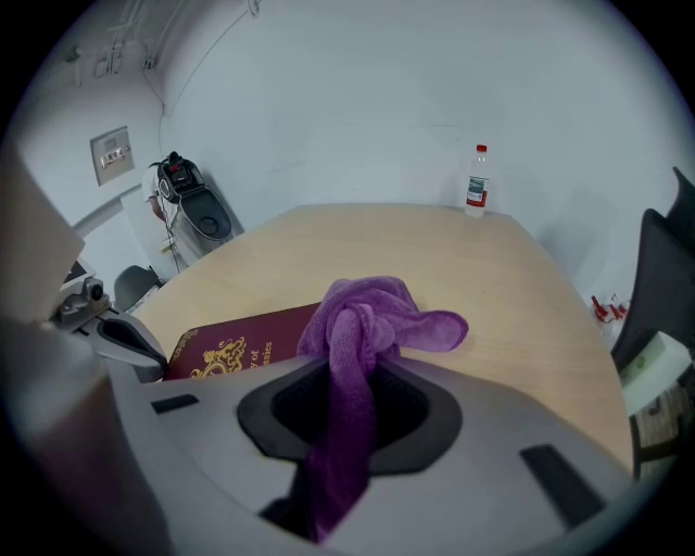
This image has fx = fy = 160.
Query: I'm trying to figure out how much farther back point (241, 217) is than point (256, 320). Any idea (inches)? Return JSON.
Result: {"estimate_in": 39}
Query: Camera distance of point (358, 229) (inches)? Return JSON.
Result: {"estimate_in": 18}
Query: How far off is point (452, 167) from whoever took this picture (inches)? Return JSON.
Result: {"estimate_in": 20}
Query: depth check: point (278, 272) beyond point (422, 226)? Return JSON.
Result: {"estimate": false}
